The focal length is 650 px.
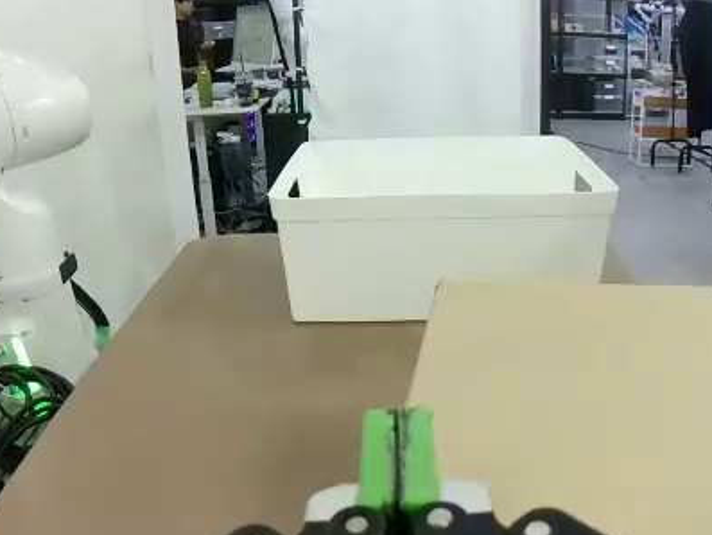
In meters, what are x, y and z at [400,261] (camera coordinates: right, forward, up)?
(0.044, 0.646, 0.006)

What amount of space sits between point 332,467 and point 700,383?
270 mm

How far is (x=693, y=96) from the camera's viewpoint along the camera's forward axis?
3.980m

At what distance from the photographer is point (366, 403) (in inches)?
21.68

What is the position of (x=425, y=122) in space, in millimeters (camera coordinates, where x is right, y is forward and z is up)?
(257, 2335, 527)

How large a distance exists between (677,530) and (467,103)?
7.162ft

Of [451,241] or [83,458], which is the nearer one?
[83,458]

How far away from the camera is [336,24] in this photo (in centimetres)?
222.8

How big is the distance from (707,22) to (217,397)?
175.63 inches

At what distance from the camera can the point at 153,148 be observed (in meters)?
1.834

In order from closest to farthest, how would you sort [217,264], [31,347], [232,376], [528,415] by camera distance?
[528,415]
[232,376]
[31,347]
[217,264]

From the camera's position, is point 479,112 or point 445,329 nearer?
point 445,329

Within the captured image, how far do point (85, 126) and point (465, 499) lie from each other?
782 mm

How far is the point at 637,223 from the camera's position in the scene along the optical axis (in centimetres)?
355.3

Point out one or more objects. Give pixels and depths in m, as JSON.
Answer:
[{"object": "box lid", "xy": [617, 426], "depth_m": 0.309}]

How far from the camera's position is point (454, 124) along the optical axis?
2322mm

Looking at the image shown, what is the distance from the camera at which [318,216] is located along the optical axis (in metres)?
0.628

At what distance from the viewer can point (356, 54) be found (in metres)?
2.267
